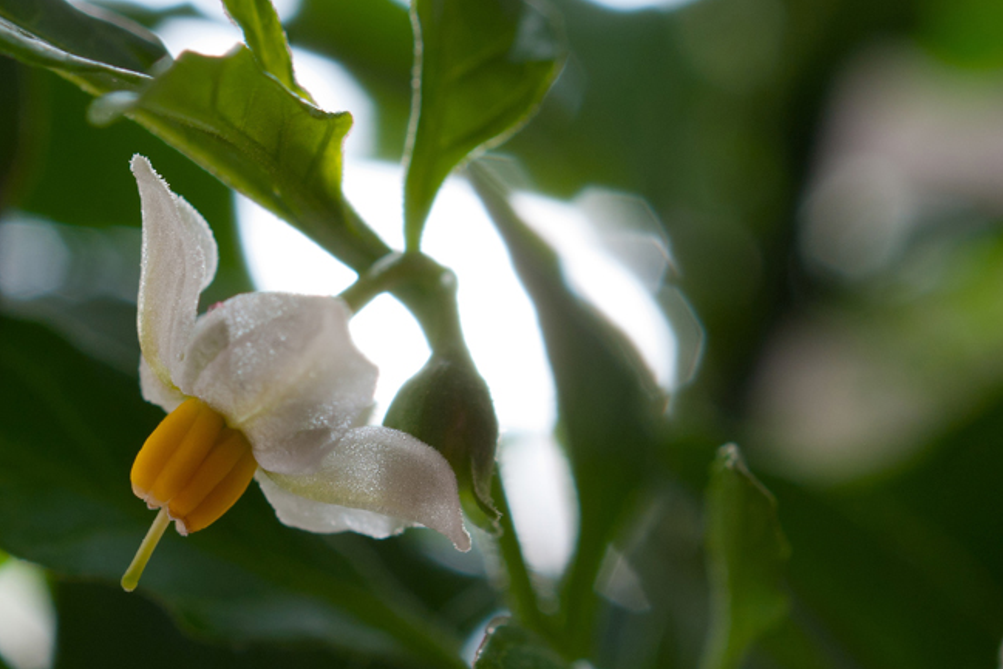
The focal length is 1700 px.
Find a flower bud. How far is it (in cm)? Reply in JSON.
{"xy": [453, 424], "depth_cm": 6.1}
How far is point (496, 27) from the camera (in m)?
0.066
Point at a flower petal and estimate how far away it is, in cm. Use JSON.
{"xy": [170, 272], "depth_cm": 6.1}
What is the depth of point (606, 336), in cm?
8.2
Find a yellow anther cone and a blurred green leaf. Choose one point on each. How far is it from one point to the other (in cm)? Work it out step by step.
Yellow anther cone: pixel (189, 475), depth: about 6.2 cm
Blurred green leaf: pixel (581, 402), depth: about 8.1 cm
Difference in the image plane: about 1.5 cm
Depth difference = 8.1 - 6.2 = 1.9 cm
Distance = sqrt(difference in the image plane^2 + depth difference^2) = sqrt(1.5^2 + 1.9^2) = 2.4 cm
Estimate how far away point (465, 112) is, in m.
0.067
